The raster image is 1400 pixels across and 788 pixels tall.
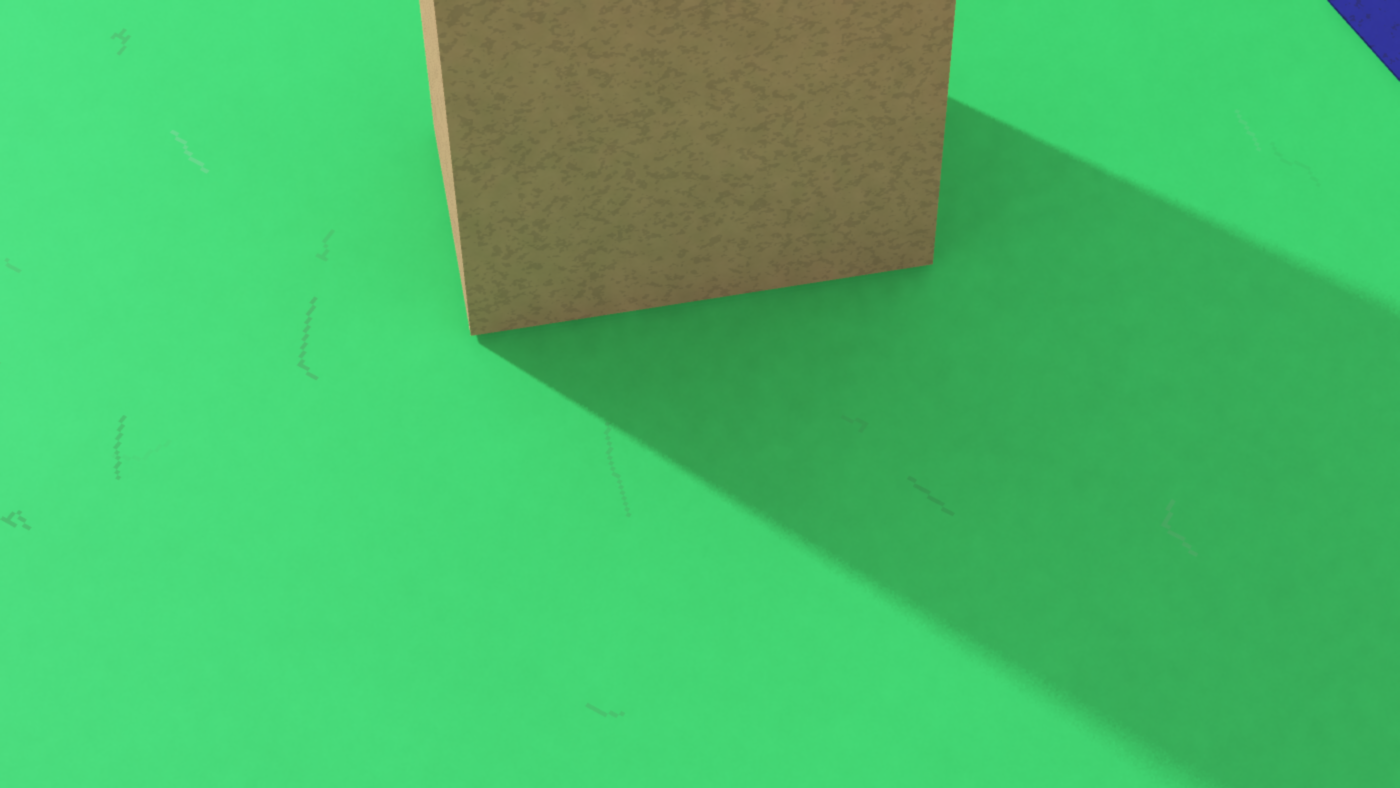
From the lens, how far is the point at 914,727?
20.57 inches

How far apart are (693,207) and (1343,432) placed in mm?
106

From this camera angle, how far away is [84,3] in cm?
59.5

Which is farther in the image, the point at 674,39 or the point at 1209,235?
the point at 1209,235

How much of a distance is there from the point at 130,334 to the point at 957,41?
0.14 metres

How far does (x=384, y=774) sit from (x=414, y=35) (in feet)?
0.45

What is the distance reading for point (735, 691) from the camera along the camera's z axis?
0.53 metres

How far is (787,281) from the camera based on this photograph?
562mm

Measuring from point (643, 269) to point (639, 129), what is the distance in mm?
37

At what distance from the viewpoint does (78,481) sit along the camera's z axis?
54.6 centimetres

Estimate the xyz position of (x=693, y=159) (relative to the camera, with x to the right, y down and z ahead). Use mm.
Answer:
(-1, -35, 529)

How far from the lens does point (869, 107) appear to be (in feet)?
1.73

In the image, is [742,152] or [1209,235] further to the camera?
[1209,235]

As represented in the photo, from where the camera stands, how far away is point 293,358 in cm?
55.7

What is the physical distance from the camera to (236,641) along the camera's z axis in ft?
1.74

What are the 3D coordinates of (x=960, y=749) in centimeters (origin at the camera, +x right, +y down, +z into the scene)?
(3.8, 5.2, 52.1)

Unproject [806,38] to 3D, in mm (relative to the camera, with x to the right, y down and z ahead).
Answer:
(15, -51, 509)

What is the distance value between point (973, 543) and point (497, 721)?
0.08m

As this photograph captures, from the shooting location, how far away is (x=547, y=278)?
549 mm

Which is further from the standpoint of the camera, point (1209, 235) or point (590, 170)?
point (1209, 235)

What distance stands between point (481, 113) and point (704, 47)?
0.110 feet
